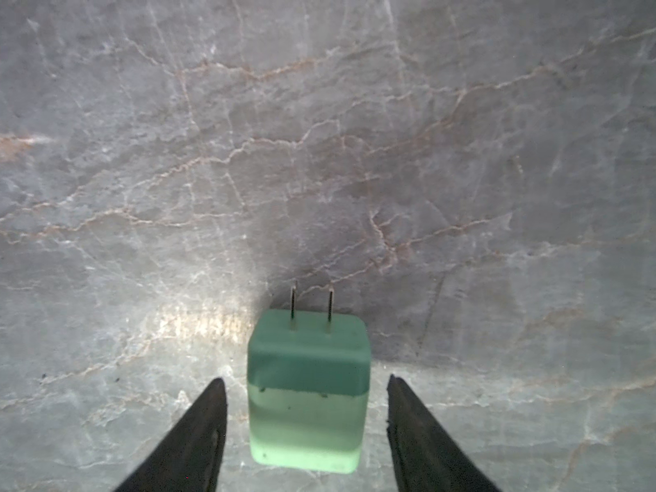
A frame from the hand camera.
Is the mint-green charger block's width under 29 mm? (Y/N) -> N.
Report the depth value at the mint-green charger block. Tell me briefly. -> Roughly 93 mm.
